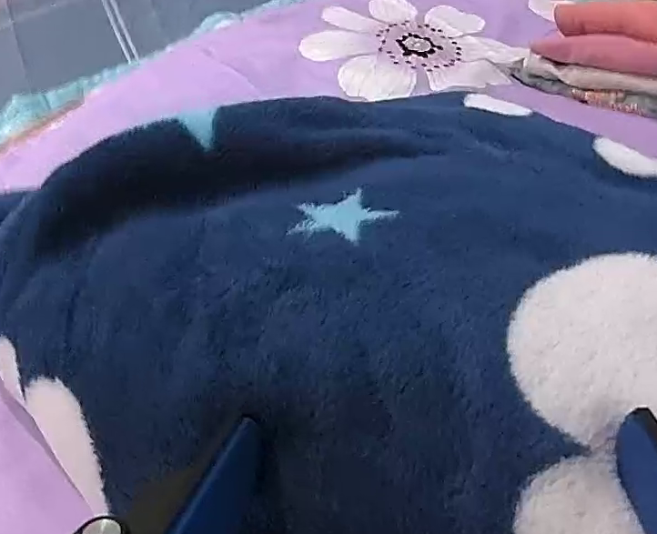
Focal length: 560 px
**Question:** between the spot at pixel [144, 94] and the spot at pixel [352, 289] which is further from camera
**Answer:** The spot at pixel [144, 94].

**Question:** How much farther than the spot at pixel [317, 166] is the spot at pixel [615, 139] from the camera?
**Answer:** About 5.8 in.

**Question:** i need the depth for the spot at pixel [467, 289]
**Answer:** About 5.3 in.

